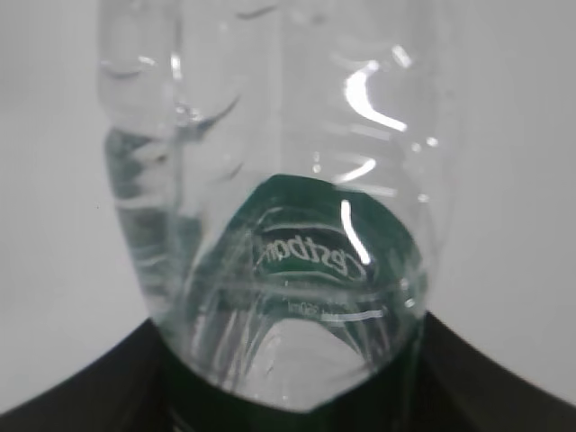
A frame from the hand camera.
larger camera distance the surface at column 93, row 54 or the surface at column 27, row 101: The surface at column 93, row 54
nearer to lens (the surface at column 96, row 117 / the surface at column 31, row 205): The surface at column 31, row 205
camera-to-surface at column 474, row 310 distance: 31 cm
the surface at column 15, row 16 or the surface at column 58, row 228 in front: The surface at column 15, row 16
